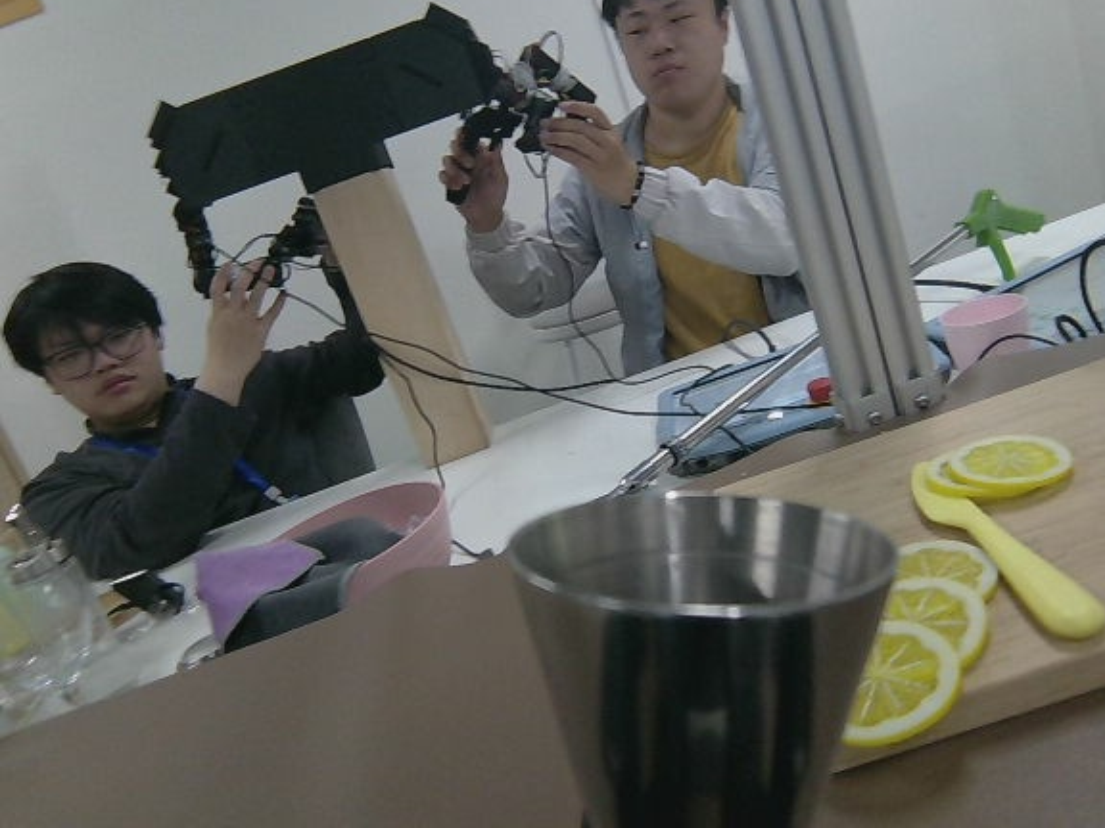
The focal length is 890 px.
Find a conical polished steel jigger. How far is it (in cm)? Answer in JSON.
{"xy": [705, 625], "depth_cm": 16.1}
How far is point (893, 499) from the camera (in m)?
0.47
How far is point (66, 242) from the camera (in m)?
2.31
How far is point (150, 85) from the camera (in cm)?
224.9
